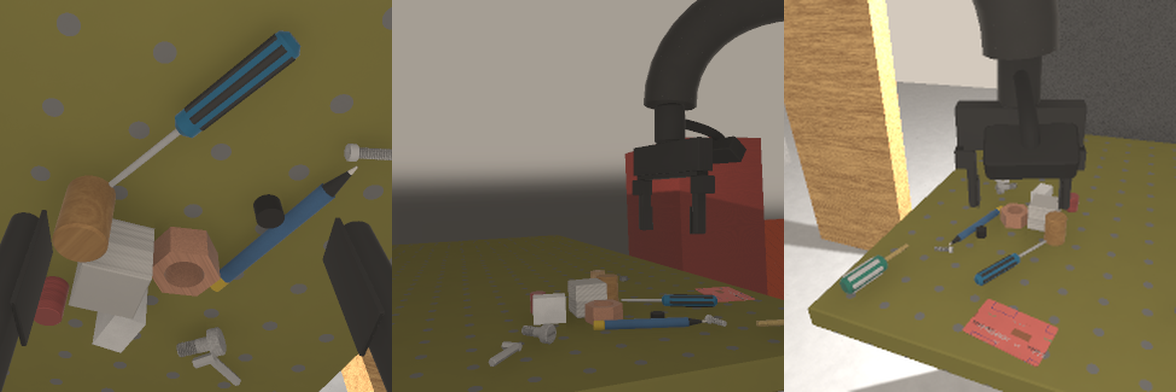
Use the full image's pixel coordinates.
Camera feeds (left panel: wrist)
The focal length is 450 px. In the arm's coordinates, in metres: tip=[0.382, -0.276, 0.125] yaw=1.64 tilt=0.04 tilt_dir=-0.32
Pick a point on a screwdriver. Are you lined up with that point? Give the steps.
Screwdriver: at (227, 92)
Spot straight below the gripper: (183, 90)
Gap right in the picture ≈ 0.020 m
Gap up in the picture ≈ 0.008 m
Picture right, in the arm's axes = (cos(yaw), sin(yaw)) = (cos(1.64), sin(1.64)) = (-0.069, 0.998)
Picture up, in the arm's axes = (-sin(yaw), cos(yaw)) = (-0.998, -0.069)
Move = gap right × picture right + gap up × picture up = 0.020 × (-0.069, 0.998) + 0.008 × (-0.998, -0.069) = (-0.009, 0.019) m
Target = tip + move = (0.382, -0.276) + (-0.009, 0.019) = (0.373, -0.257) m
Distance to move = √((-0.009)² + 0.019²) = 0.021 m
Lined up (within 0.02 m)? 0.021 ≥ 0.02, so no
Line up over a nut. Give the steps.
Nut: at (185, 273)
Spot straight below the gripper: (183, 90)
Gap right in the picture ≈ 0.007 m
Gap up in the picture ≈ -0.127 m
Picture right, in the arm's axes = (cos(yaw), sin(yaw)) = (cos(1.64), sin(1.64)) = (-0.069, 0.998)
Picture up, in the arm's axes = (-sin(yaw), cos(yaw)) = (-0.998, -0.069)
Move = gap right × picture right + gap up × picture up = 0.007 × (-0.069, 0.998) + (-0.127) × (-0.998, -0.069) = (0.126, 0.016) m
Target = tip + move = (0.382, -0.276) + (0.126, 0.016) = (0.508, -0.260) m
Distance to move = √(0.126² + 0.016²) = 0.127 m
Lined up before moving (within 0.02 m)? 0.127 ≥ 0.02, so no
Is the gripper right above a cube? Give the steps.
Cube: at (117, 273)
Spot straight below the gripper: (183, 90)
Gap right in the picture ≈ -0.031 m
Gap up in the picture ≈ -0.092 m
Picture right, in the arm's axes = (cos(yaw), sin(yaw)) = (cos(1.64), sin(1.64)) = (-0.069, 0.998)
Picture up, in the arm's axes = (-sin(yaw), cos(yaw)) = (-0.998, -0.069)
Move = gap right × picture right + gap up × picture up = -0.031 × (-0.069, 0.998) + (-0.092) × (-0.998, -0.069) = (0.094, -0.025) m
Target = tip + move = (0.382, -0.276) + (0.094, -0.025) = (0.476, -0.301) m
Distance to move = √(0.094² + (-0.025)²) = 0.097 m
Lined up (within 0.02 m)? 0.097 ≥ 0.02, so no
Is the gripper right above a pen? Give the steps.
Pen: at (282, 229)
Spot straight below the gripper: (183, 90)
Gap right in the picture ≈ 0.062 m
Gap up in the picture ≈ -0.085 m
Picture right, in the arm's axes = (cos(yaw), sin(yaw)) = (cos(1.64), sin(1.64)) = (-0.069, 0.998)
Picture up, in the arm's axes = (-sin(yaw), cos(yaw)) = (-0.998, -0.069)
Move = gap right × picture right + gap up × picture up = 0.062 × (-0.069, 0.998) + (-0.085) × (-0.998, -0.069) = (0.081, 0.068) m
Target = tip + move = (0.382, -0.276) + (0.081, 0.068) = (0.463, -0.208) m
Distance to move = √(0.081² + 0.068²) = 0.106 m
Lined up (within 0.02 m)? 0.106 ≥ 0.02, so no
